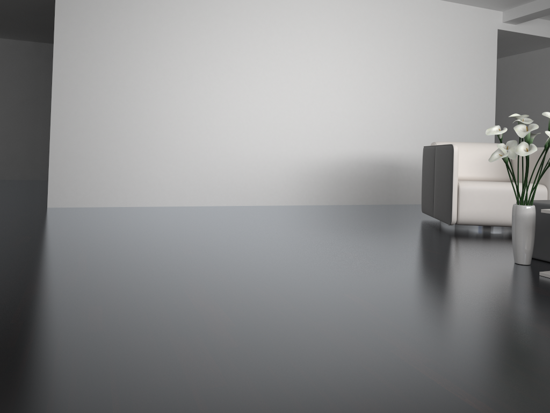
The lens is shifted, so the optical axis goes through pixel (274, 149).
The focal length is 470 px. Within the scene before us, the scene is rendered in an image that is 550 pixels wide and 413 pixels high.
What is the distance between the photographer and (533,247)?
8.10ft

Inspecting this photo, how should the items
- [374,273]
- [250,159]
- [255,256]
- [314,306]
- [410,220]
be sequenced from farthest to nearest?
[250,159] → [410,220] → [255,256] → [374,273] → [314,306]

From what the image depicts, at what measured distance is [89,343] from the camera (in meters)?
1.29

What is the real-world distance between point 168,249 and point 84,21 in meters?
2.71

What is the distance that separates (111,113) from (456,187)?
3.07 metres

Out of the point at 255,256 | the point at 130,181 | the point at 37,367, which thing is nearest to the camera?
the point at 37,367

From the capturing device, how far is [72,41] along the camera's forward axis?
14.1 ft

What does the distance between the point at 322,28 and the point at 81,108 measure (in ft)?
8.66

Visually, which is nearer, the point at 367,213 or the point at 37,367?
the point at 37,367

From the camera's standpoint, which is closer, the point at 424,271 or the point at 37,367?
the point at 37,367

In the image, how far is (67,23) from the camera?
168 inches

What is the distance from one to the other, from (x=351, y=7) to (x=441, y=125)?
182 centimetres

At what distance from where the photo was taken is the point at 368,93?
543 centimetres

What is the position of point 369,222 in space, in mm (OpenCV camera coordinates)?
(783, 604, 3904)

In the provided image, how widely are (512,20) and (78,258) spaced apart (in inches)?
233

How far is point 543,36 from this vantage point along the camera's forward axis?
6440 mm

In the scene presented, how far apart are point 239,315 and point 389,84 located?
14.5ft

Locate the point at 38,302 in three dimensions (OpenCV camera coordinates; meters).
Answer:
(-0.81, 0.52, 1.62)

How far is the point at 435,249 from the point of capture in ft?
9.25

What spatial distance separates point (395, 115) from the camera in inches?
219

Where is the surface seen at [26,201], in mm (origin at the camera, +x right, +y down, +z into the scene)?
(-2422, 509, 4612)

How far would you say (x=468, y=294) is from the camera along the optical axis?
188cm
